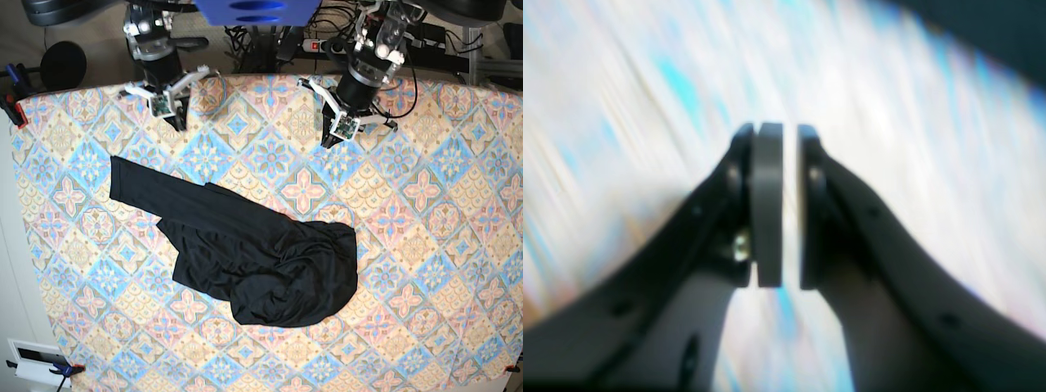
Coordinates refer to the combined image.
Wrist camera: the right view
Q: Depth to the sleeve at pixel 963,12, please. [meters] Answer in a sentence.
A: From the lens, the sleeve at pixel 963,12 is about 0.217 m away.
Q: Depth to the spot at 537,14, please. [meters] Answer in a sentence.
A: From the lens, the spot at 537,14 is about 0.198 m away.
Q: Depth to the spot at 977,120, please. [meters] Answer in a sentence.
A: From the lens, the spot at 977,120 is about 0.210 m away.
